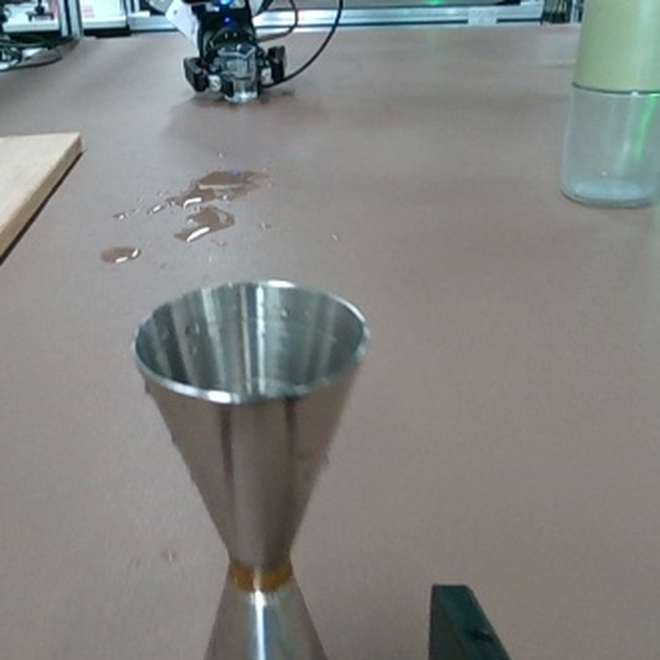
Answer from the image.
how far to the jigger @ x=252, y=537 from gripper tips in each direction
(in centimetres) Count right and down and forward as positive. +1.0, -1.2, +0.3
